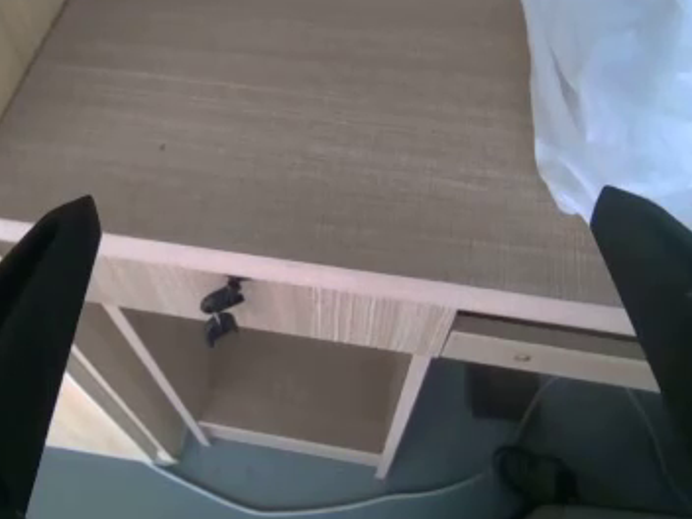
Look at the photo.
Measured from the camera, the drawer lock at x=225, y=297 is 41cm away.
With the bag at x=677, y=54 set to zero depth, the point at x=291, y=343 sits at 67cm.
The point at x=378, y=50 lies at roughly 45cm from the camera.
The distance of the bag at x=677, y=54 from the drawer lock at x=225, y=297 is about 28cm.
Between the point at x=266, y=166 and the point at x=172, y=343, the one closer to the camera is the point at x=266, y=166.
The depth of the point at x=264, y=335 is 97cm.
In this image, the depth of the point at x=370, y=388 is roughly 94cm.
